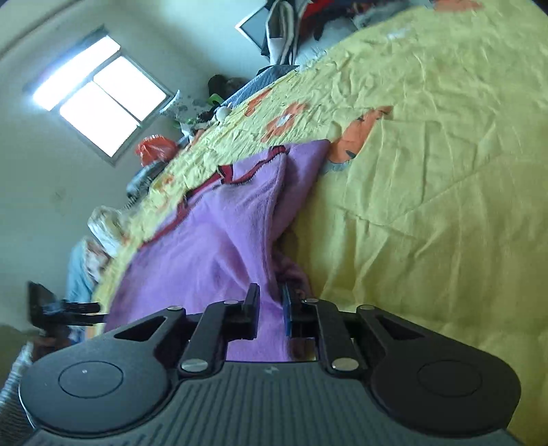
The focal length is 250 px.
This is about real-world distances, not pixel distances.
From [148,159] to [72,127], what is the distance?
3.941 feet

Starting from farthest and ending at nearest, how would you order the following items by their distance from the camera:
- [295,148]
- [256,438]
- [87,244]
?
[87,244] > [295,148] > [256,438]

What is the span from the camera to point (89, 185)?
1.955m

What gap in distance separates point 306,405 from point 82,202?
8.468 ft

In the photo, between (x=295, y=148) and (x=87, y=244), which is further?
(x=87, y=244)

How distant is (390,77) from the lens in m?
0.236

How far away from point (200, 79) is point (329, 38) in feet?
6.349

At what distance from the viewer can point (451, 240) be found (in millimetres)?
104

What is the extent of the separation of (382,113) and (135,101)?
2.931 meters

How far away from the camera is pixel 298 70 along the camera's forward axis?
1.912ft

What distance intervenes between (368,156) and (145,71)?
3.184m

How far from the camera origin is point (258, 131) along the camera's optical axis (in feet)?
1.496

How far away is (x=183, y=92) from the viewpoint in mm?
2542

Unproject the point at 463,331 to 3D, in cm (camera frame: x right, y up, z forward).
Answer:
(8.0, -4.2, 7.8)

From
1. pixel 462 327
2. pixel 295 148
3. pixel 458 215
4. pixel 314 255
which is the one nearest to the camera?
pixel 462 327

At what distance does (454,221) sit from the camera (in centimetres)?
10.8

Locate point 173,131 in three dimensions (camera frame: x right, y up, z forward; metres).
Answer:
(-1.070, 1.089, 2.542)

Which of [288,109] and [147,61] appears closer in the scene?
[288,109]

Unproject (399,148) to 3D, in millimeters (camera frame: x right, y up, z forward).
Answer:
(96, 61, 167)

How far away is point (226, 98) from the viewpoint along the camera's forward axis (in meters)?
2.601

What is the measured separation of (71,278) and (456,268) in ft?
4.976

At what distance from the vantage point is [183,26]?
2.207 metres

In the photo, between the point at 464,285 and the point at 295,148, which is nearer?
the point at 464,285
